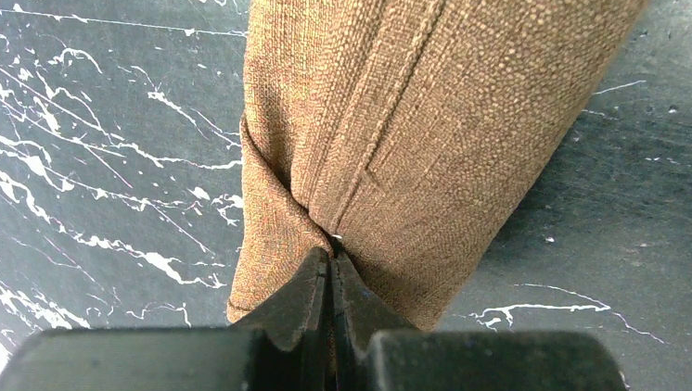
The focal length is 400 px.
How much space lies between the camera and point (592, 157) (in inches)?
4.11

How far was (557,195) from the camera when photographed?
112 millimetres

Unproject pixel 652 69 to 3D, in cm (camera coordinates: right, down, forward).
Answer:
(6.9, -2.8, 9.2)

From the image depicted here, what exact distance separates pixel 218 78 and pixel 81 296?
0.245 m

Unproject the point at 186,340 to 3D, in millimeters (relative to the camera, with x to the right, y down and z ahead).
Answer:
(-13, 12, 32)

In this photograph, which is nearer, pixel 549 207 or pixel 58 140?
pixel 549 207

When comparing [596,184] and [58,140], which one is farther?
[58,140]

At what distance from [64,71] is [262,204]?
14.1 cm

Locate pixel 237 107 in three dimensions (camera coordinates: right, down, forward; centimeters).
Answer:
(-4.1, -3.3, 15.1)

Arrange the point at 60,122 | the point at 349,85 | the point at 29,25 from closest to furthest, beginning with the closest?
the point at 349,85 < the point at 29,25 < the point at 60,122

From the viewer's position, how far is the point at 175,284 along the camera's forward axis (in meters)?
0.225

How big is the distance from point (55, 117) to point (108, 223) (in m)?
0.065

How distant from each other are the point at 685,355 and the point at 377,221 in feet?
0.312

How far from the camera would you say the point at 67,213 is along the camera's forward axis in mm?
252

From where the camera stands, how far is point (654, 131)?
3.79 inches

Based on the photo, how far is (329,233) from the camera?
0.125 meters

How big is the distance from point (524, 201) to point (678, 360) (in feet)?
0.209

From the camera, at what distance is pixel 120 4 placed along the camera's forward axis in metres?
0.158

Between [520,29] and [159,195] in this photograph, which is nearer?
[520,29]

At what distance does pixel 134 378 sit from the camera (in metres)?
0.030

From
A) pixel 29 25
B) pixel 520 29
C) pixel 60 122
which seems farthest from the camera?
pixel 60 122

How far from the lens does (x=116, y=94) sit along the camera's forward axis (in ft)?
0.595
